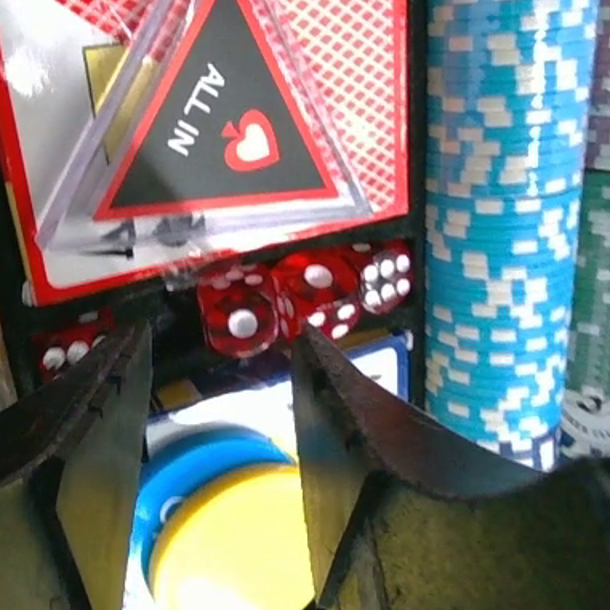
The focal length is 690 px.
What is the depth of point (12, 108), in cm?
12.6
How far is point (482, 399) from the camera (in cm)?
17.8
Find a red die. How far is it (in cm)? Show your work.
Pixel: (236, 288)
Edge pixels: (234, 262), (240, 358)
Size in pixels = sqrt((240 - 234)^2 + (358 - 262)^2) = 96 px
Actual size ≈ 2.3 cm
Depth = focal length * actual size / size in pixels = 690 * 2.3 / 96 = 16.5 cm
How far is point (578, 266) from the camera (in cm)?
18.9
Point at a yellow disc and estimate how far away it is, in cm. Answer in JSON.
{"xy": [231, 551], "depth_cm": 16.3}
